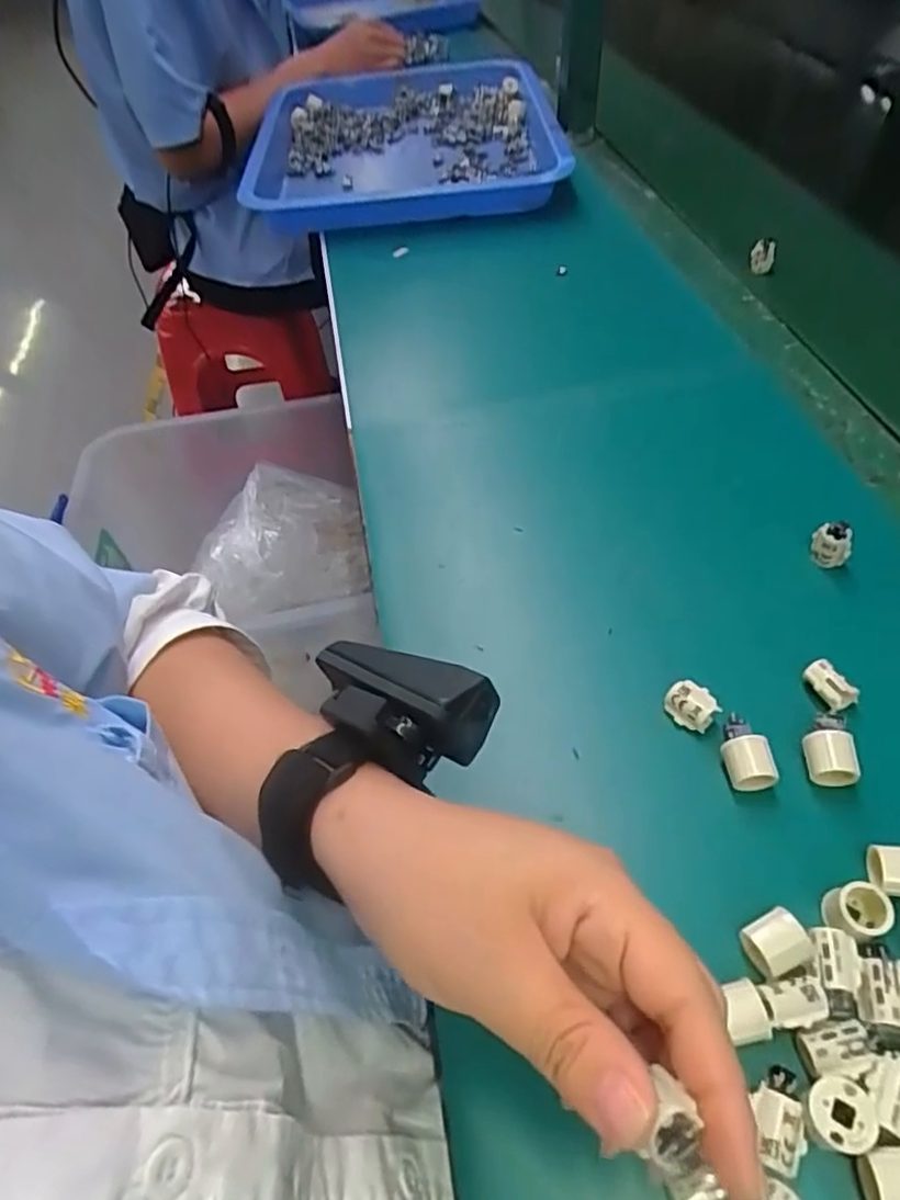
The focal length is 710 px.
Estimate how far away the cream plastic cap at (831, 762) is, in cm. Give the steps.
Endpoints: (831, 729), (831, 788)
True span ≈ 2.6 cm
Span in the image = 788 - 729 = 59 px
Depth = focal length · true span / span in the image = 710 · 2.6 / 59 = 31.3 cm
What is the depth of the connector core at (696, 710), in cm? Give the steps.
Endpoints: (668, 689), (713, 723)
True span ≈ 2.7 cm
Span in the image = √((713 - 668)² + (723 - 689)²) = 56 px
Depth = focal length · true span / span in the image = 710 · 2.7 / 56 = 34.2 cm
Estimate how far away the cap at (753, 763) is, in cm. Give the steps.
Endpoints: (742, 735), (760, 791)
True span ≈ 2.6 cm
Span in the image = √((760 - 742)² + (791 - 735)²) = 59 px
Depth = focal length · true span / span in the image = 710 · 2.6 / 59 = 31.3 cm
